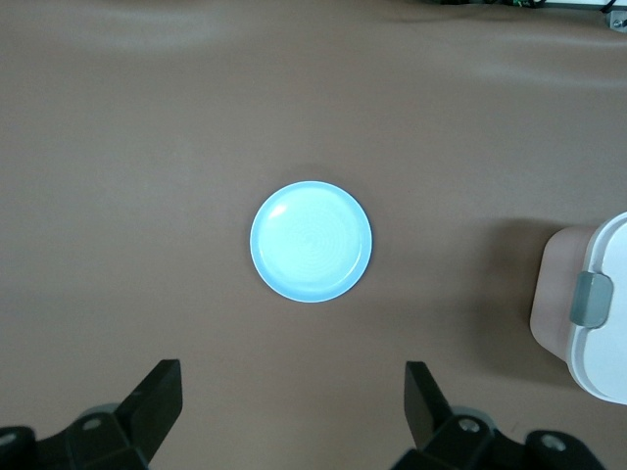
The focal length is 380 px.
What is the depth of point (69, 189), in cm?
59.3
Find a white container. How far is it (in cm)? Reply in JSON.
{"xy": [580, 303], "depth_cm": 45.4}
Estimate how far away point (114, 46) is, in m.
0.58
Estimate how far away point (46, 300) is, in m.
0.60
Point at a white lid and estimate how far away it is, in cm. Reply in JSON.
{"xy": [598, 352], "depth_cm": 45.4}
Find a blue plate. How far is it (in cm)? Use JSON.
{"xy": [310, 234], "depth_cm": 59.4}
